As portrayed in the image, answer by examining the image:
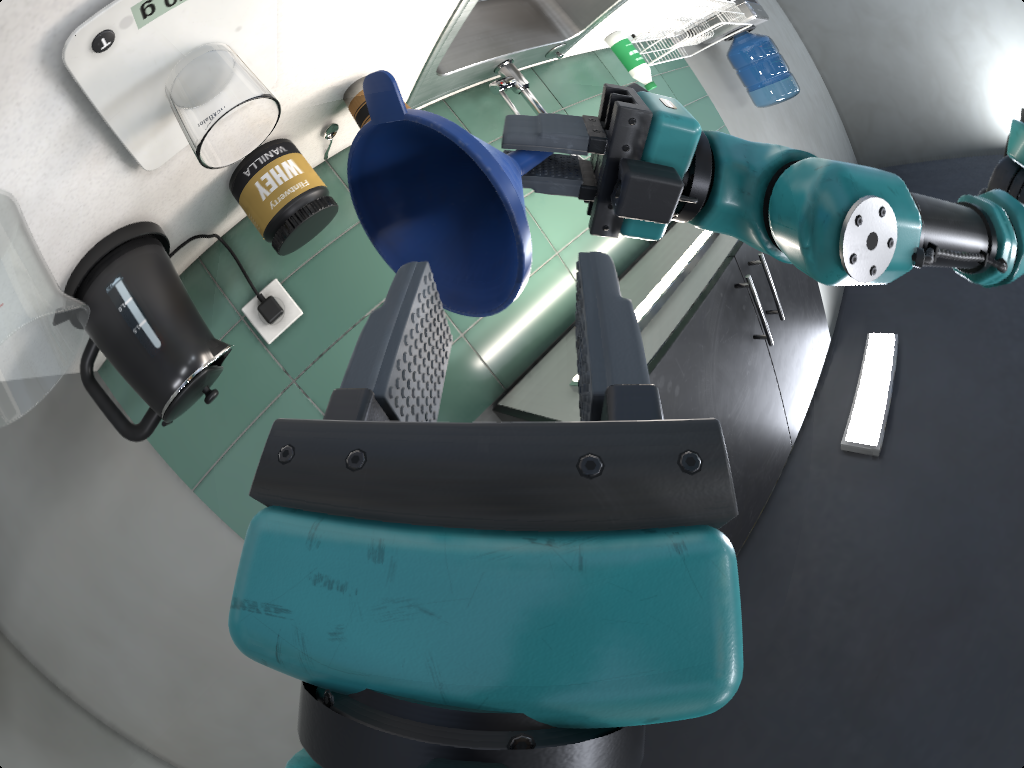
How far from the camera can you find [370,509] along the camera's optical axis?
6.2 cm

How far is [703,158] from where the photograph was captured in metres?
0.184

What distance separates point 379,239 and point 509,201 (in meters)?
0.112

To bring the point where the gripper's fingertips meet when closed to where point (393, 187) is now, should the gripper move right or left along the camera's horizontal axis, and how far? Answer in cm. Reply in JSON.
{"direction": "left", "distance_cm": 6.6}

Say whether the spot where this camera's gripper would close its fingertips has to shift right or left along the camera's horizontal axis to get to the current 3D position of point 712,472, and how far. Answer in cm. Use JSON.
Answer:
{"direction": "right", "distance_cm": 3.6}

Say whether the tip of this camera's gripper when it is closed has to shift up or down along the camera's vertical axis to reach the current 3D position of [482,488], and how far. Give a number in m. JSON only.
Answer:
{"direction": "down", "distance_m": 0.046}

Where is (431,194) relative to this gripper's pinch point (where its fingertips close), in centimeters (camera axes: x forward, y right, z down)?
(7.6, -4.6, -8.2)

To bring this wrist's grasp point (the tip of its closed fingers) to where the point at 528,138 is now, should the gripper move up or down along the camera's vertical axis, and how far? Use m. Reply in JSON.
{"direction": "up", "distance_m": 0.113}

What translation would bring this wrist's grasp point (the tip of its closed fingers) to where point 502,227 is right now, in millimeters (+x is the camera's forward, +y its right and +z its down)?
(76, -4, -59)

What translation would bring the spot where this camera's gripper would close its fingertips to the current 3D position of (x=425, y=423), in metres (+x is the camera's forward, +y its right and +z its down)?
(-0.056, -0.015, 0.036)

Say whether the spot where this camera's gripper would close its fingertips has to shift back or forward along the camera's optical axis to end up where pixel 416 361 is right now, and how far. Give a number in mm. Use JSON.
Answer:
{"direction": "back", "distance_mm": 23}

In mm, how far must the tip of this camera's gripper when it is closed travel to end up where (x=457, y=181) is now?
121

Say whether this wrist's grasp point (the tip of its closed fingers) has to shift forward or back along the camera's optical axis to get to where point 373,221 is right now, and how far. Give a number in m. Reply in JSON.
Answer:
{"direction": "forward", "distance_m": 0.074}

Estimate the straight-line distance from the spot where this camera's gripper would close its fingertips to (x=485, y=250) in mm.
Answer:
95

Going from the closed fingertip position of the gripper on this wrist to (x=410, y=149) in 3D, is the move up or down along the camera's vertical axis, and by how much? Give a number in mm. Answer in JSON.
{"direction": "up", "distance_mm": 94}

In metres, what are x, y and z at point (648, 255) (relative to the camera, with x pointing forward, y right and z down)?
(0.963, 0.371, -0.349)

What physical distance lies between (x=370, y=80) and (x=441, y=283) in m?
0.124

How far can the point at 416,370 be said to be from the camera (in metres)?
0.107

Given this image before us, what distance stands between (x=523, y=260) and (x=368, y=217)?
111mm

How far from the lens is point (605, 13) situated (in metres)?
0.587
